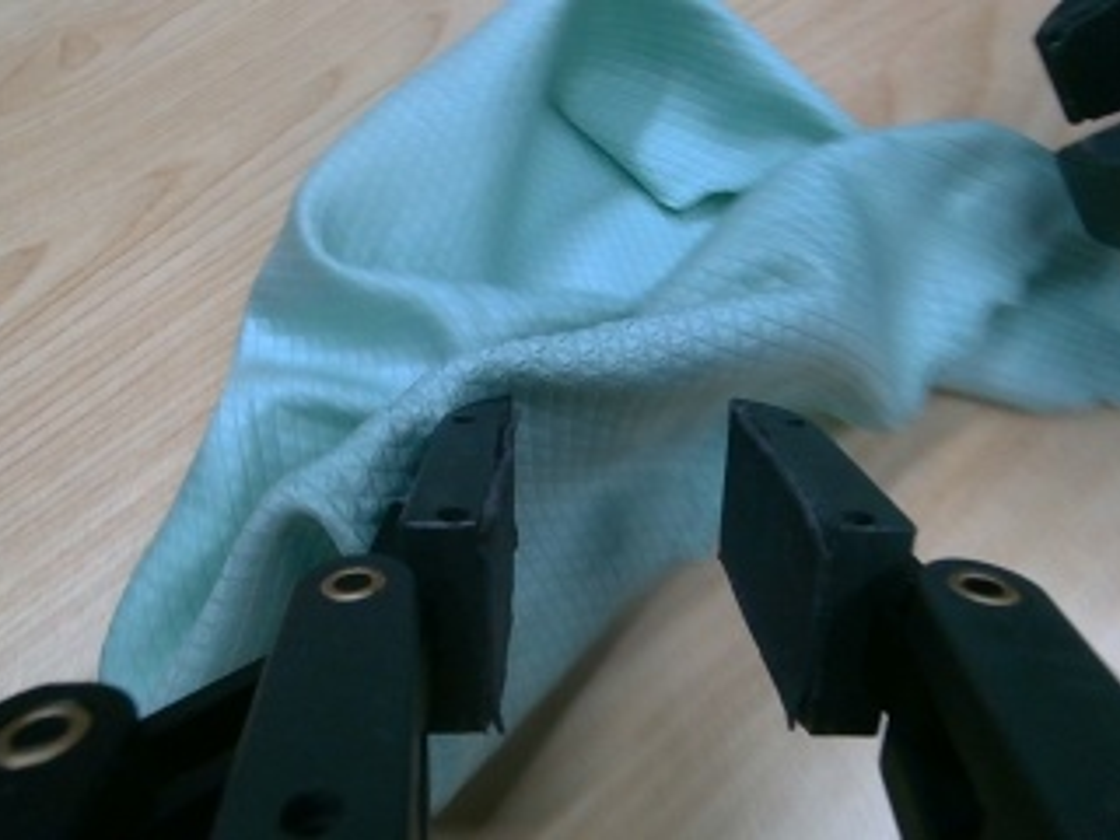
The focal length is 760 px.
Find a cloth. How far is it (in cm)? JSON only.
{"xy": [645, 225], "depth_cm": 16.9}
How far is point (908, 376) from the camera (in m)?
0.134
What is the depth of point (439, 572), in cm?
7.2
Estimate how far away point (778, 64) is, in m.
0.153
